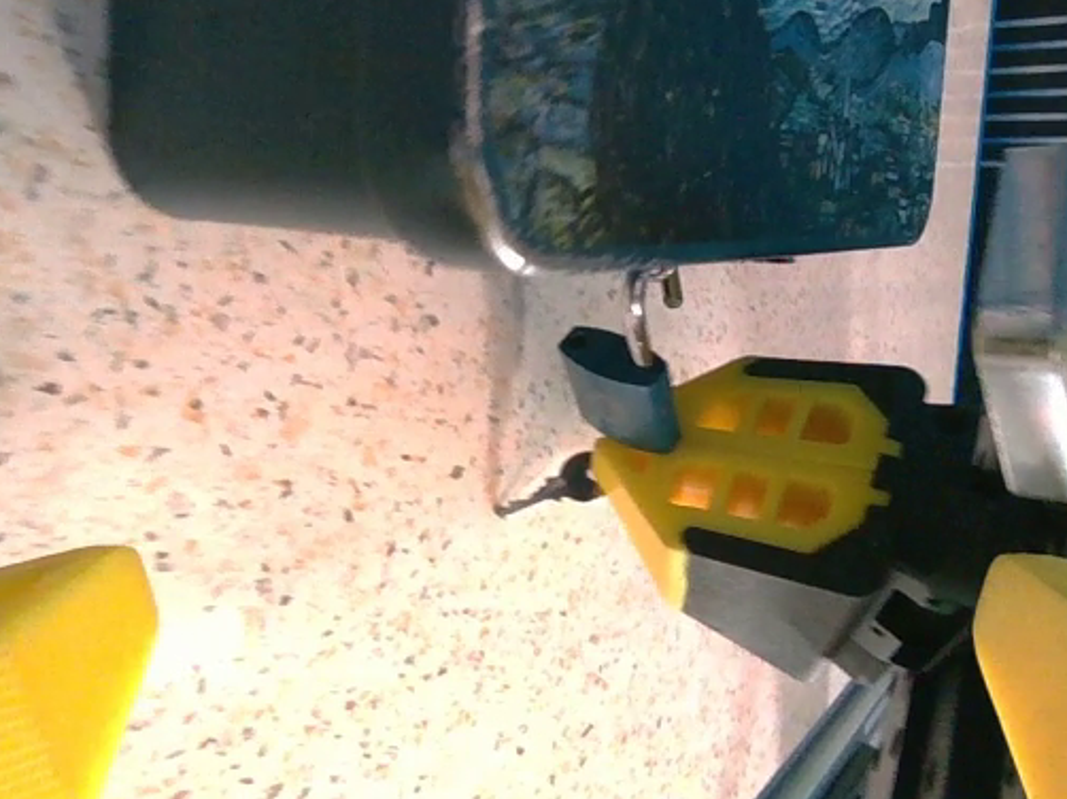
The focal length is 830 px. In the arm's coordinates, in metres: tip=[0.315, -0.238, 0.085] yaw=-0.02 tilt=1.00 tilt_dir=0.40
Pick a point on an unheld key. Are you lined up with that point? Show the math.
Unheld key: at (547, 494)
Going straight down, the gripper lands at: (196, 464)
Error right in the image ~ 0.095 m
Error up in the image ~ -0.034 m
Image right, in the arm's axes = (cos(yaw), sin(yaw)) = (cos(-0.02), sin(-0.02)) = (1.000, -0.020)
Image up, in the arm's axes = (-sin(yaw), cos(yaw)) = (0.020, 1.000)
Move = error right * image right + error up * image up = 0.095 * (1.000, -0.020) + (-0.034) * (0.020, 1.000) = (0.094, -0.036) m
Target = tip + move = (0.315, -0.238) + (0.094, -0.036) = (0.409, -0.274) m
Distance to move = sqrt(0.094**2 + (-0.036)**2) = 0.101 m
Lined up (within 0.02 m)? 0.101 >= 0.02, so no
